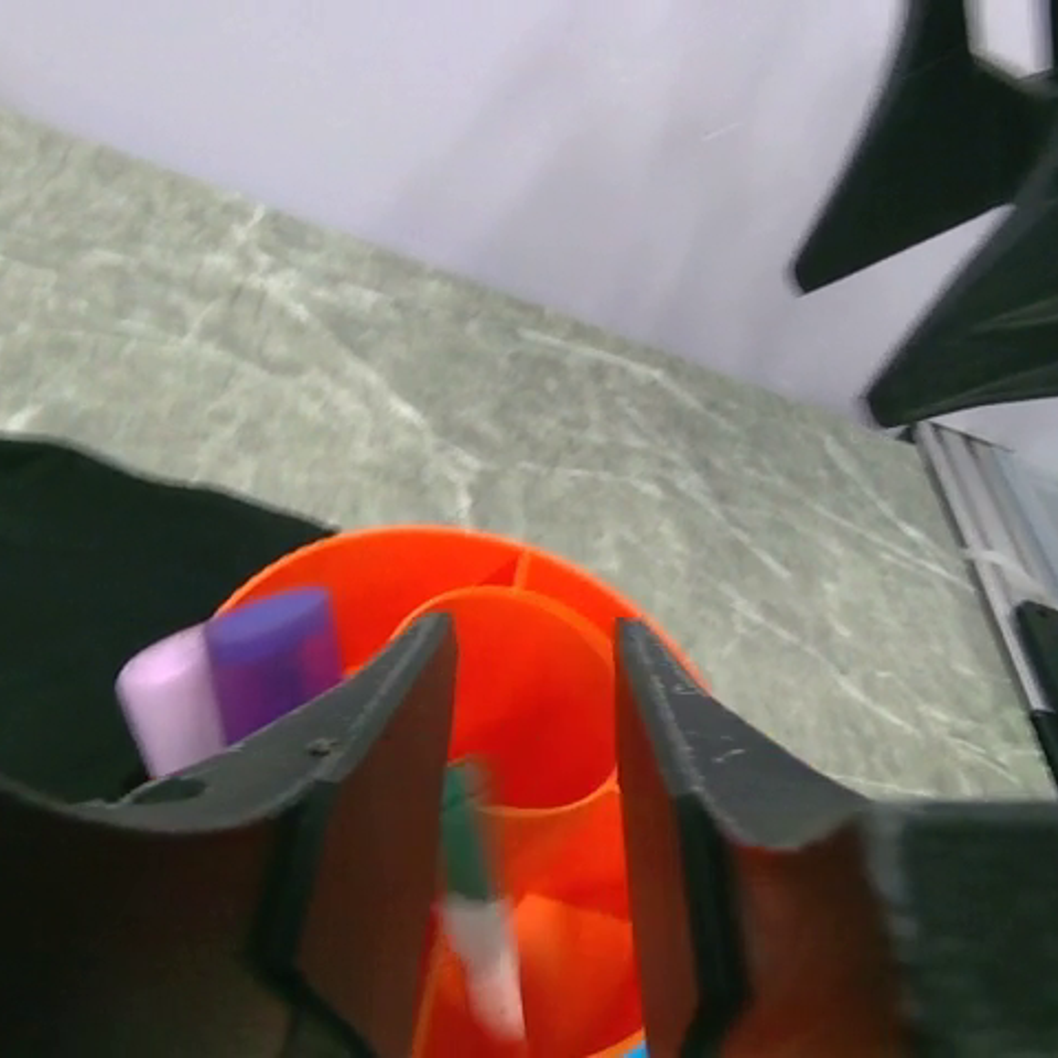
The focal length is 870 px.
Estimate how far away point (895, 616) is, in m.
0.483
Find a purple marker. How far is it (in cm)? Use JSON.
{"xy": [274, 655], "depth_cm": 15.9}
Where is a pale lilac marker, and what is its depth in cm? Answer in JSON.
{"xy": [166, 682], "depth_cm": 15.9}
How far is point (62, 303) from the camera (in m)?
0.412
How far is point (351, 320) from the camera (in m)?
0.487
